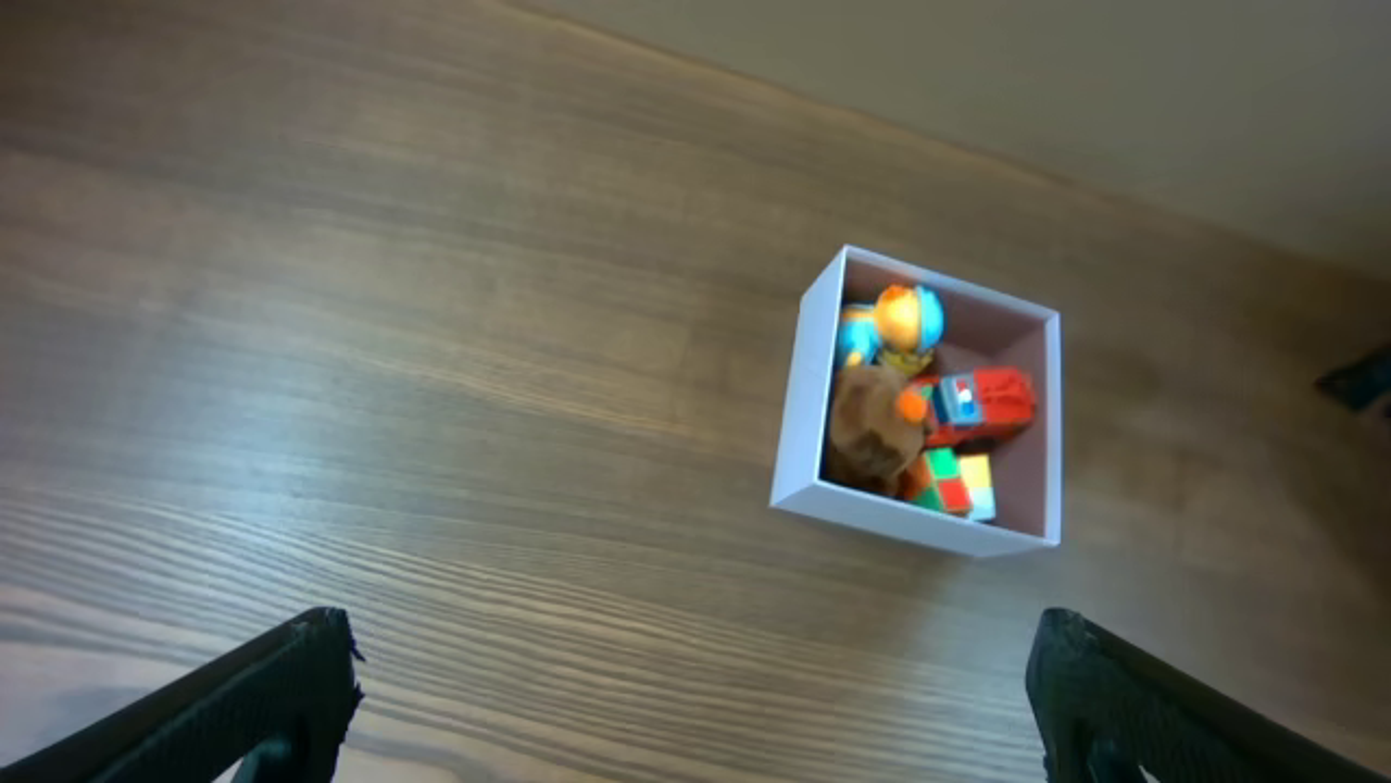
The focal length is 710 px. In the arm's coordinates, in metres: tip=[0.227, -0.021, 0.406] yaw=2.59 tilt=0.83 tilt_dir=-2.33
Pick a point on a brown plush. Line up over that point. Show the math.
Brown plush: at (872, 436)
Going straight down, the gripper lands at: (555, 646)
Gap right in the picture: about 0.194 m
Gap up in the picture: about 0.136 m
Picture right, in the arm's axes = (cos(yaw), sin(yaw)) = (cos(2.59), sin(2.59)) = (-0.852, 0.524)
Picture up, in the arm's axes = (-sin(yaw), cos(yaw)) = (-0.524, -0.852)
Move = gap right * picture right + gap up * picture up = 0.194 * (-0.852, 0.524) + 0.136 * (-0.524, -0.852) = (-0.237, -0.014) m
Target = tip + move = (0.227, -0.021) + (-0.237, -0.014) = (-0.010, -0.035) m
Distance to move = sqrt((-0.237)^2 + (-0.014)^2) = 0.237 m
Lined up before moving (within 0.02 m)? 0.237 >= 0.02, so no
